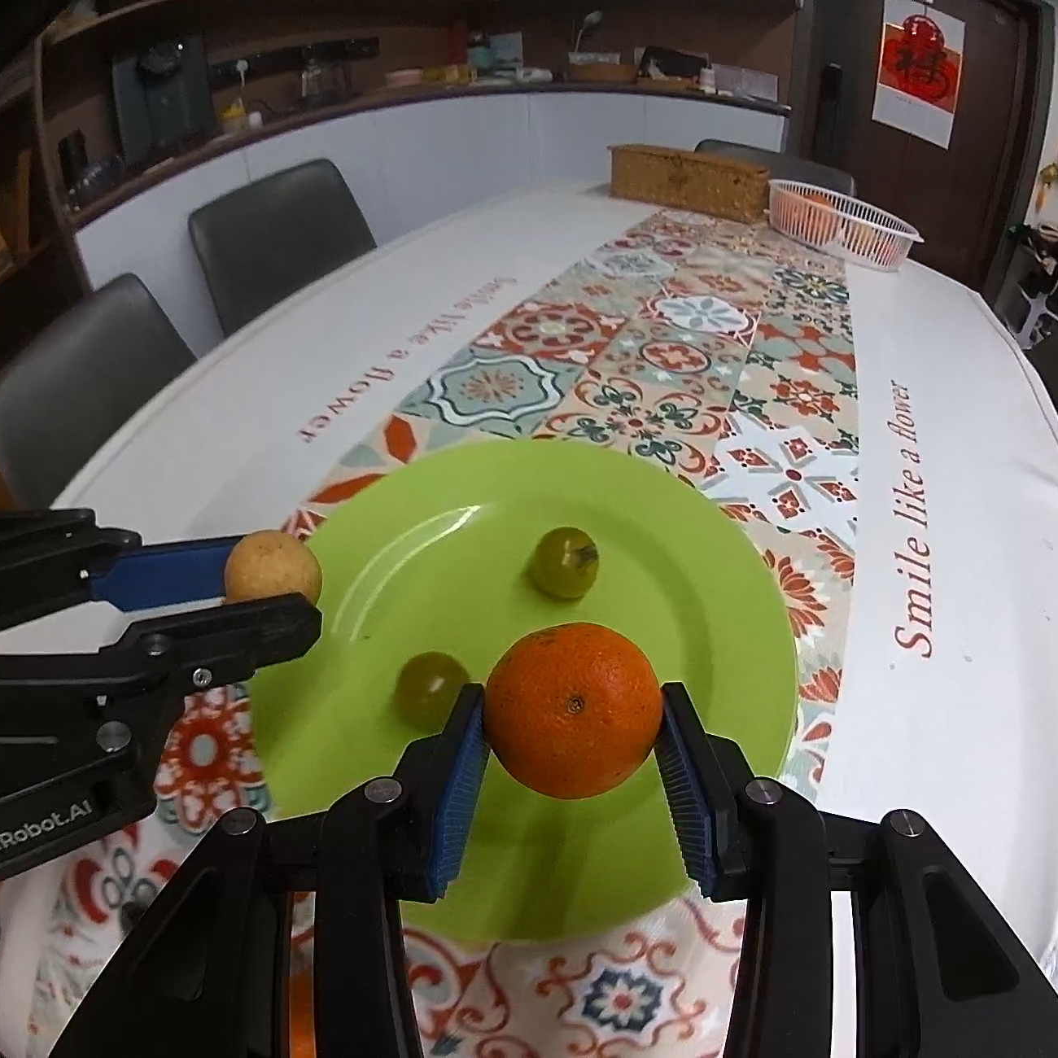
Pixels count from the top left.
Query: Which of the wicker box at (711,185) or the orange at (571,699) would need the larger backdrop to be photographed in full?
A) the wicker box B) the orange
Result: A)
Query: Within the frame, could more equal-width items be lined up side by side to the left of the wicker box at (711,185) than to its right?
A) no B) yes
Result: B)
